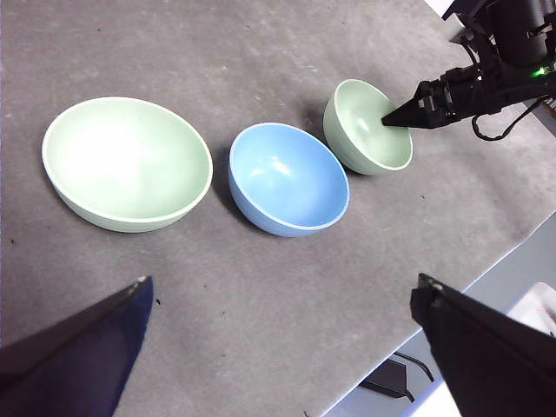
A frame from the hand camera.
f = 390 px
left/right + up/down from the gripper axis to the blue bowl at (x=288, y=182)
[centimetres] right by 0.5 cm, down by 5.9 cm
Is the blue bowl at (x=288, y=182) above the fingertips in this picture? yes
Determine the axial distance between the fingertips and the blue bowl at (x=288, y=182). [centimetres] around 32.5 cm
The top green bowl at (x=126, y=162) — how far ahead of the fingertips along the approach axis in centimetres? around 26.5 cm
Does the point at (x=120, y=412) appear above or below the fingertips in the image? below
